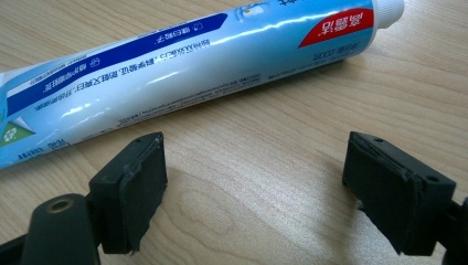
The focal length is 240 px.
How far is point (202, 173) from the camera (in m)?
0.11
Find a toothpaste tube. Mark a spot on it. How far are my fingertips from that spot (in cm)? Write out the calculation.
Where the fingertips would meet: at (252, 146), depth: about 11.2 cm
Toothpaste tube: at (78, 96), depth: about 10.1 cm
Ahead = object depth - fingertip depth = 10.1 - 11.2 = -1.1 cm
Right of the fingertips: about -7.4 cm
Down from the fingertips: about -2.2 cm
Distance = sqrt(ahead^2 + right^2 + down^2) = sqrt((-1.1)^2 + (-7.4)^2 + (-2.2)^2) = 7.8 cm
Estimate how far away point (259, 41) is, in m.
0.10
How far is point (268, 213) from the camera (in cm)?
9.9
